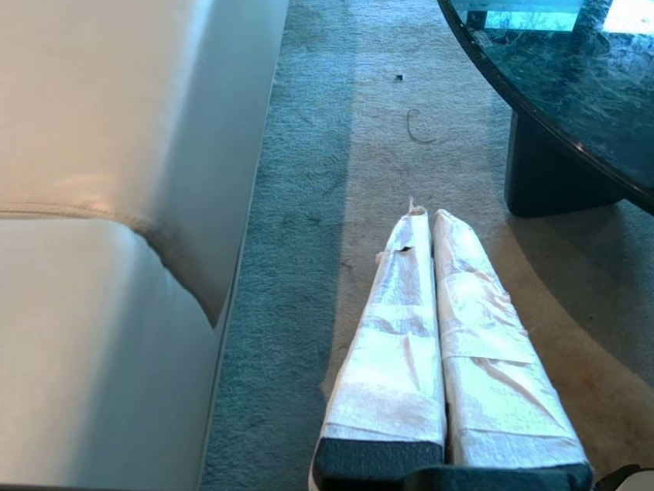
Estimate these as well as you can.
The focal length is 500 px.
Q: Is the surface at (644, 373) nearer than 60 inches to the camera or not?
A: yes
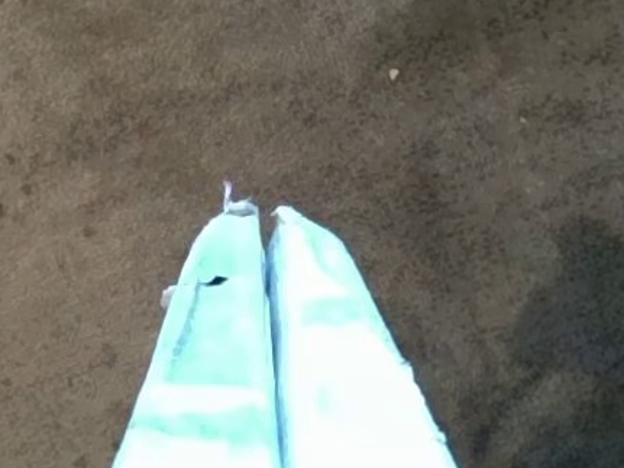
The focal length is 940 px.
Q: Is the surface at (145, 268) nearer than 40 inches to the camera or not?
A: yes
